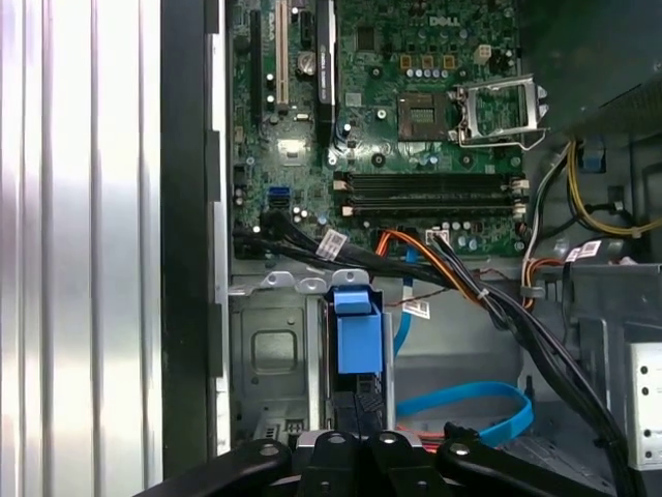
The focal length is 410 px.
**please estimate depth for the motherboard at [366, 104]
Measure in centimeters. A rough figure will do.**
34 cm.

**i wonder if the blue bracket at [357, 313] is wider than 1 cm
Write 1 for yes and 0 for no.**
1

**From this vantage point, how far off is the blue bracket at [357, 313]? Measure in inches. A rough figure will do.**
8 in.

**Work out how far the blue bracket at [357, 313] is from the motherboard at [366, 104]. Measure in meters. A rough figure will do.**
0.21 m.

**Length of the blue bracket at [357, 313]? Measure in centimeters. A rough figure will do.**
4 cm.

